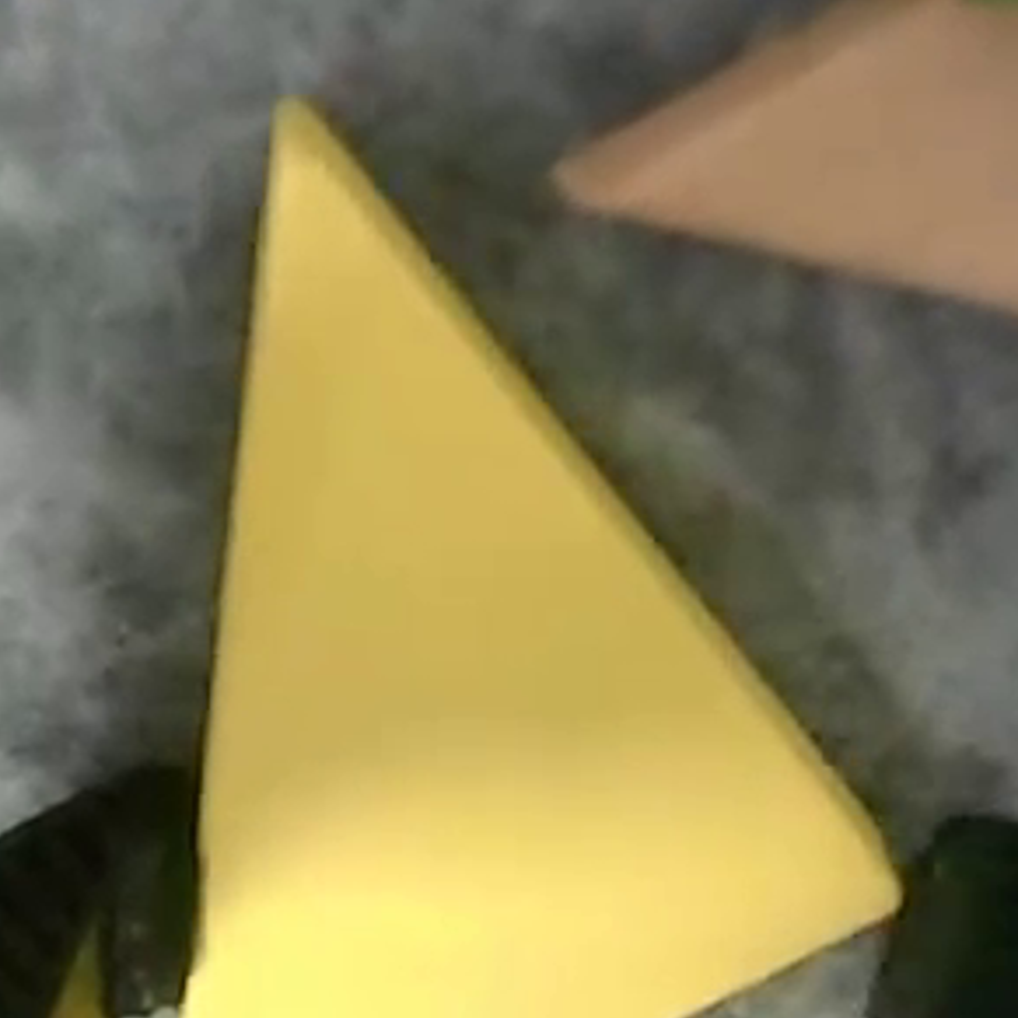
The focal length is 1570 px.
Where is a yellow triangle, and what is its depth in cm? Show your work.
Location: (522, 823)
Opposite edges: (213, 685), (809, 745)
Apparent size = √((809 - 213)² + (745 - 685)²) = 599 px
Real size ≈ 4.0 cm
Depth = focal length · real size / apparent size = 1570 · 4.0 / 599 = 10.5 cm
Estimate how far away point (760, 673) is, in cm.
10.8
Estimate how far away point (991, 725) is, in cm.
11.0
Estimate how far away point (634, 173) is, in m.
0.082
